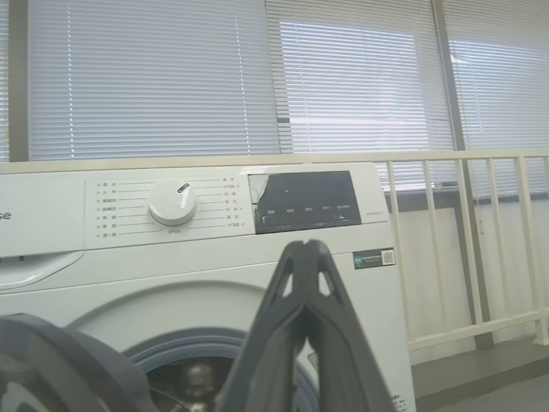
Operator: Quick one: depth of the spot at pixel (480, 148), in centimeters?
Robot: 140 centimeters
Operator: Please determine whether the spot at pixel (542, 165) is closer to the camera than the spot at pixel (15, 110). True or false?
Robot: false
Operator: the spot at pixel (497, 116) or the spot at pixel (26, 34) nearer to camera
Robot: the spot at pixel (26, 34)
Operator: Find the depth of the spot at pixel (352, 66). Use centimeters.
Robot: 132 centimeters
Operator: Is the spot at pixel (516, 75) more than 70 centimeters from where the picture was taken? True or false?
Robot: true
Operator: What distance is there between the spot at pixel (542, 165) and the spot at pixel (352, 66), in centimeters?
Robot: 93 centimeters
